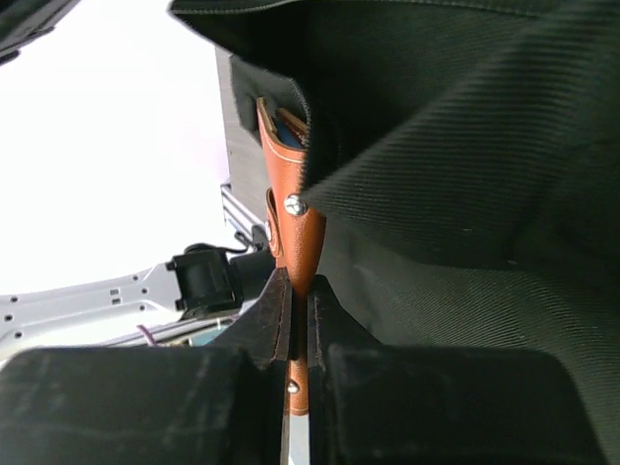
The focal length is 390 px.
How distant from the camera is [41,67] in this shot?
1.887ft

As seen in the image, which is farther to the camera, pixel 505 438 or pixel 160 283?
pixel 160 283

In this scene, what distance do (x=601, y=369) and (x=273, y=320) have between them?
0.315ft

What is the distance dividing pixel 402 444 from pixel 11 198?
30.00 inches

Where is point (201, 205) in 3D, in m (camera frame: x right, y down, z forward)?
(-0.211, -0.052, 0.756)

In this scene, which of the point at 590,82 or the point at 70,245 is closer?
the point at 590,82

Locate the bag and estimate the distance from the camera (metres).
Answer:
(466, 144), 0.083 metres

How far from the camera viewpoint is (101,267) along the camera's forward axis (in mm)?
714

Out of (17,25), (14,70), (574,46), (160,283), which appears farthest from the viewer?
(14,70)

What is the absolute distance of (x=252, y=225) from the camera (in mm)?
637

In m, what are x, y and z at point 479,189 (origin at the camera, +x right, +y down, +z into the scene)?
(0.038, -0.010, 0.086)

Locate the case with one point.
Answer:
(293, 193)

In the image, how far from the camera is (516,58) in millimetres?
75

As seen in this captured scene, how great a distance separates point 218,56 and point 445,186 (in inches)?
24.27

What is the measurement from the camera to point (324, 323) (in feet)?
0.302

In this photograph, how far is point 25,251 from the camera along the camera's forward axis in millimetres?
647

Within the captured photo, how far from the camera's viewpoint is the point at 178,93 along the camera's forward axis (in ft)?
2.190

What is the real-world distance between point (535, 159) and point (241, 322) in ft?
0.244

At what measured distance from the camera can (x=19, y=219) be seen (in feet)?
2.061
